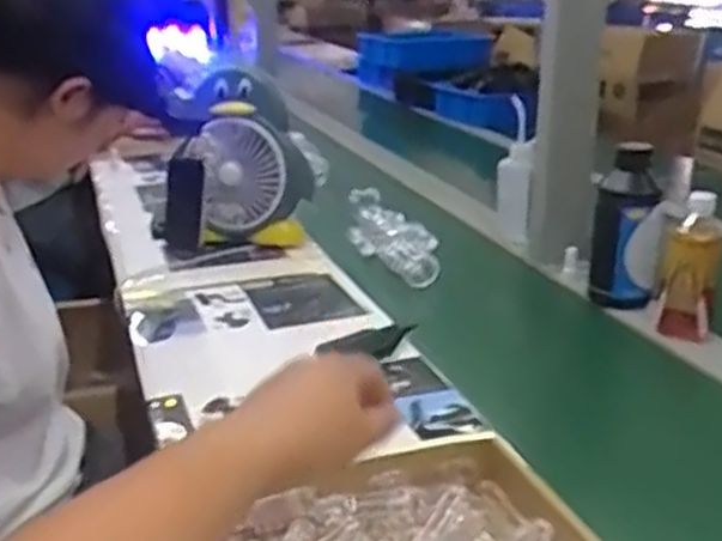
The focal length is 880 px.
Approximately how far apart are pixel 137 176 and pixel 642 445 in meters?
1.256

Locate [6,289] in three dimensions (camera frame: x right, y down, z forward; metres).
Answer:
(-0.343, 0.018, 0.836)

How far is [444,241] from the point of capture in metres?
1.399

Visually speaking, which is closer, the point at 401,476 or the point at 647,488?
the point at 401,476

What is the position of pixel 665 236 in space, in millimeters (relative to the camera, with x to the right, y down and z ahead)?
(405, -46, 1199)

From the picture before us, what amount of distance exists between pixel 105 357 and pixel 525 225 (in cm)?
82.2

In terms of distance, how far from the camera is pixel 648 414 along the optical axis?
1.123 metres

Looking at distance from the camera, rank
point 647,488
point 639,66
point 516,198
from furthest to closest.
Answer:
point 639,66 > point 516,198 > point 647,488

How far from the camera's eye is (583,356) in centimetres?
121.2

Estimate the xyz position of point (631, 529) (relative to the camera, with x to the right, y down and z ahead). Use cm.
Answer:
(32.8, 31.5, 108.8)

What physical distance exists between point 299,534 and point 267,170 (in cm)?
83.2

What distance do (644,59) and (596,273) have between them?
1.522 m

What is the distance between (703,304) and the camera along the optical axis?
110.9cm

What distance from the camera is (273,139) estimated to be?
1.423 metres

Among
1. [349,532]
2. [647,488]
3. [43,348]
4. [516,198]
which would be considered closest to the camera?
[349,532]

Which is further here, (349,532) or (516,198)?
(516,198)

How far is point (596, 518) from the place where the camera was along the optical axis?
1.118 m

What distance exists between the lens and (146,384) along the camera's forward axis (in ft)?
3.581

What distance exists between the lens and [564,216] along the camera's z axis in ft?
4.432

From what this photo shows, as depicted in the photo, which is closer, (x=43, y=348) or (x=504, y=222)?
(x=43, y=348)

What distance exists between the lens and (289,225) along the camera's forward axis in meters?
1.451

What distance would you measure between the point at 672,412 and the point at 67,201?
153.1 centimetres

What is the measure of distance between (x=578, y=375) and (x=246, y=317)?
45.6 centimetres
